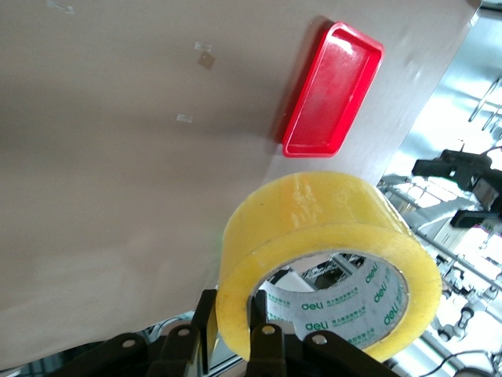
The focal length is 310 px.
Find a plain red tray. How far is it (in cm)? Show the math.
Location: (334, 91)
Edge pixels: (308, 157), (358, 31)
Size in the image = √((358 - 308)² + (157 - 31)²) = 136 px
Physical size ≈ 34.1 cm
Distance = focal length × physical size / size in the image = 310 × 34.1 / 136 = 77.7 cm
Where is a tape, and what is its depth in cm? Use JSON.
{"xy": [314, 228], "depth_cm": 12.8}
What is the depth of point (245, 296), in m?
0.141
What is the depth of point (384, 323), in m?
0.168
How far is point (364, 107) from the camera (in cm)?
97.8
